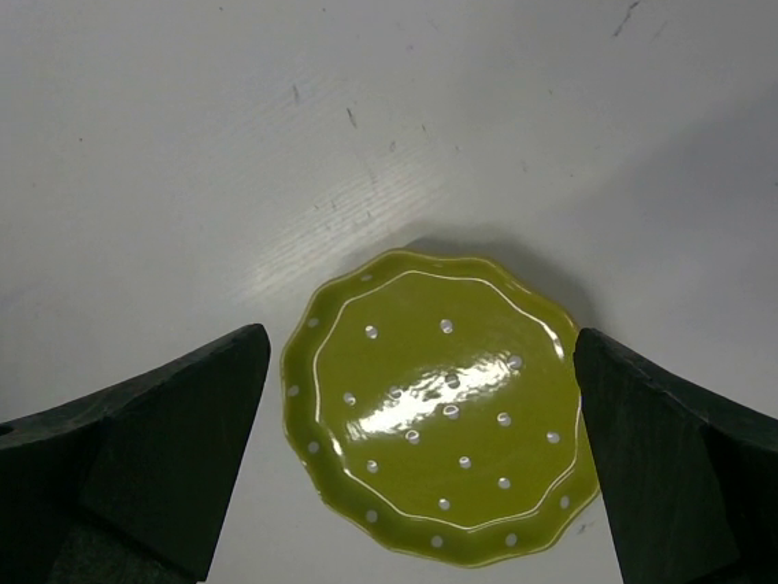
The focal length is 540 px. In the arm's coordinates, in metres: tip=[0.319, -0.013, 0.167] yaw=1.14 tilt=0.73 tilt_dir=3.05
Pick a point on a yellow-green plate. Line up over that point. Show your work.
Yellow-green plate: at (448, 420)
Where the gripper would land: (514, 252)
Gap right in the picture ≈ -0.036 m
Gap up in the picture ≈ -0.102 m
Picture right, in the arm's axes = (cos(yaw), sin(yaw)) = (cos(1.14), sin(1.14)) = (0.418, 0.909)
Picture up, in the arm's axes = (-sin(yaw), cos(yaw)) = (-0.909, 0.418)
Move = gap right × picture right + gap up × picture up = -0.036 × (0.418, 0.909) + (-0.102) × (-0.909, 0.418) = (0.078, -0.075) m
Target = tip + move = (0.319, -0.013) + (0.078, -0.075) = (0.397, -0.088) m
Length of the move = √(0.078² + (-0.075)²) = 0.108 m
Lined up already (within 0.02 m)? 0.108 ≥ 0.02, so no
